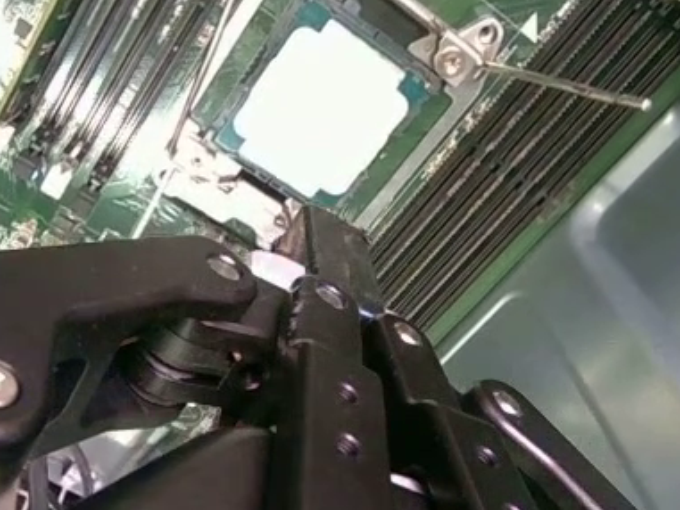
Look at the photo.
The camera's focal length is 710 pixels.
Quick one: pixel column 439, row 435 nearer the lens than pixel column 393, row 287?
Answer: Yes.
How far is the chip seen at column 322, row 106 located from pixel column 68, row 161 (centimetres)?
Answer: About 8.1cm.
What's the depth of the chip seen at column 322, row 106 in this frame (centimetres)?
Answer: About 21.9cm.
